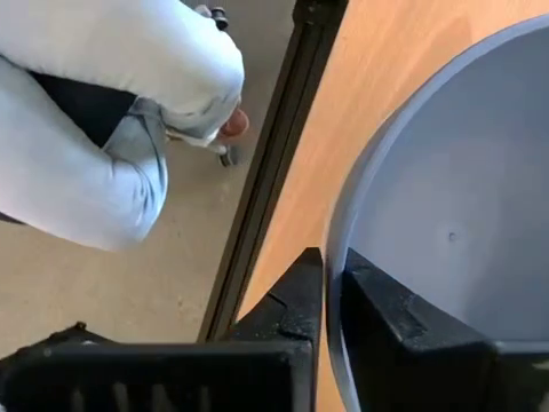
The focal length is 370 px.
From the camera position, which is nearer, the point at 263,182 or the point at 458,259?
the point at 458,259

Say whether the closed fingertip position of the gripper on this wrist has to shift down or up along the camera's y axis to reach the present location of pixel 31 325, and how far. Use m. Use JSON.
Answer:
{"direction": "down", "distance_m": 0.331}

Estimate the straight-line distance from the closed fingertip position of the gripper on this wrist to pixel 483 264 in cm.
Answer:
6.6

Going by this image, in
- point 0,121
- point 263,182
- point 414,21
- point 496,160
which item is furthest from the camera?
point 0,121

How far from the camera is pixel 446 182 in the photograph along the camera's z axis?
124 millimetres

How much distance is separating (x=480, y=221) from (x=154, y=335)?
111.6 cm

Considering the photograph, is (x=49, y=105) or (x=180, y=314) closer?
(x=49, y=105)

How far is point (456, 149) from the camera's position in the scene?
0.120m

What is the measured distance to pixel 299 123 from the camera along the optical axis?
9.53 inches

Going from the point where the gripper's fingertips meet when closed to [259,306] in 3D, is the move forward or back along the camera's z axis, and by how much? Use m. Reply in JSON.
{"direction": "back", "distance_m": 0.036}

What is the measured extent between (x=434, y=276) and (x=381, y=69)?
11.8cm

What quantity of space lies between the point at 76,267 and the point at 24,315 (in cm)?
21.6

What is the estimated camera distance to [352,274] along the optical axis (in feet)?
0.280

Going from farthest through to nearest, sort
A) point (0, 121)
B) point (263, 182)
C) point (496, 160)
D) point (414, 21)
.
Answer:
point (0, 121)
point (263, 182)
point (414, 21)
point (496, 160)

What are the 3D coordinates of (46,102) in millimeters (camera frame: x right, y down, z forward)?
(-306, -139, 521)

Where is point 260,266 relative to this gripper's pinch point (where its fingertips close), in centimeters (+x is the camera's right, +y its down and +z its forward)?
(-2.6, 1.5, 10.2)

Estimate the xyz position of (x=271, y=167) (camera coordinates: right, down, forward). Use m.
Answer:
(-0.002, -0.025, 0.249)

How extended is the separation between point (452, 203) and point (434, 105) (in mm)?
37

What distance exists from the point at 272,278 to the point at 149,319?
998 millimetres

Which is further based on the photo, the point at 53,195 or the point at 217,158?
the point at 217,158

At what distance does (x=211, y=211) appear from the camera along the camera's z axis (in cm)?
104.6

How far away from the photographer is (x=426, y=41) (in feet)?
0.628

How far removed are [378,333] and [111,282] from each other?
1157 millimetres

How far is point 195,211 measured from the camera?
1.054m

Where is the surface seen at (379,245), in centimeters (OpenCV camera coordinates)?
(3.5, 1.3, 12.2)

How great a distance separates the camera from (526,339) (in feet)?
0.441

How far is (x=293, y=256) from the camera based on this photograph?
20.7 centimetres
